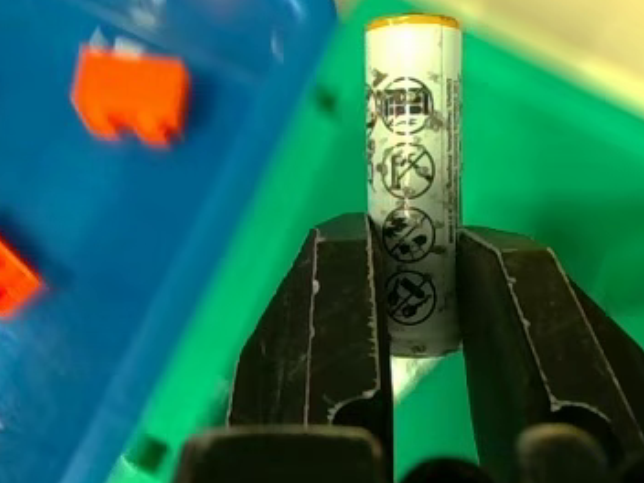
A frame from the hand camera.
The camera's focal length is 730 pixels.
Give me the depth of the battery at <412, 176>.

I'd estimate 100 mm.

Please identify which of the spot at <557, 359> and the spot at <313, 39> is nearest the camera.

The spot at <557, 359>, I think.

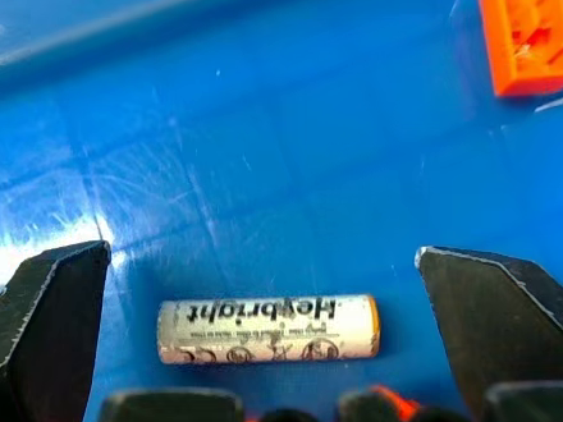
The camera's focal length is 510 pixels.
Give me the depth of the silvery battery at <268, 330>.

I'd estimate 100 mm.

